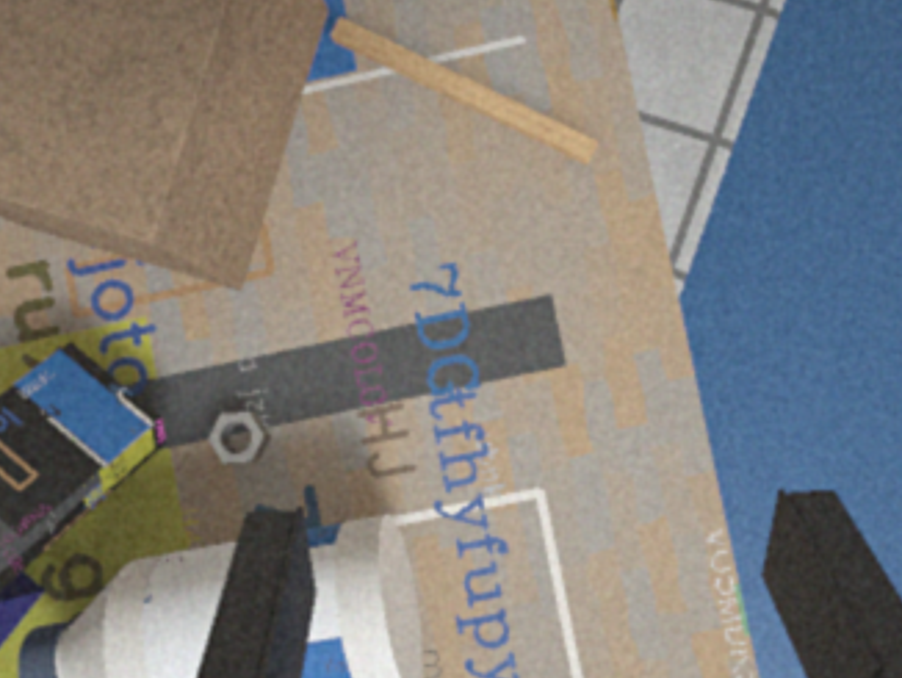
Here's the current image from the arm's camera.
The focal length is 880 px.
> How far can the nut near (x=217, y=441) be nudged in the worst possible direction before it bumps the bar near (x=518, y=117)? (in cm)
14.8
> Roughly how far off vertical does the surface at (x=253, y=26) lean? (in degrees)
0
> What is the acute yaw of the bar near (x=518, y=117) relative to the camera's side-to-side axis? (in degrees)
28
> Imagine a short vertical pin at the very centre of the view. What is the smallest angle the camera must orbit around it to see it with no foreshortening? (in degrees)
80
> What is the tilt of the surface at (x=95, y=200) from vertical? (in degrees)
90
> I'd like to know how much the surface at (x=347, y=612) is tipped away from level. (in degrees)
8
